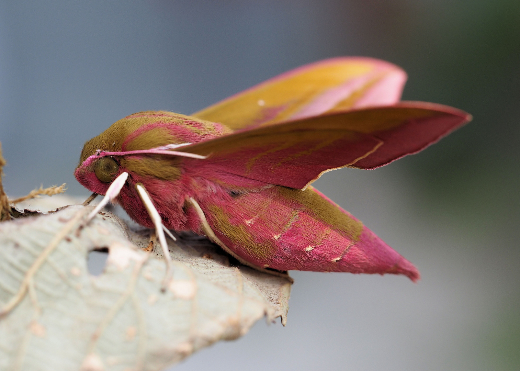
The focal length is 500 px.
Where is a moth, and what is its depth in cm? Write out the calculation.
Pixel: (271, 166)
Edge pixels: (83, 185), (467, 120)
Apparent span = √((467 - 83)² + (185 - 120)²) = 389 px
Actual span ≈ 3.4 cm
Distance = focal length · actual span / apparent span = 500 · 3.4 / 389 = 4.4 cm
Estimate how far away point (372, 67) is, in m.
0.050
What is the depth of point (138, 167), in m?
0.042
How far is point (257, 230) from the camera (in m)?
0.043
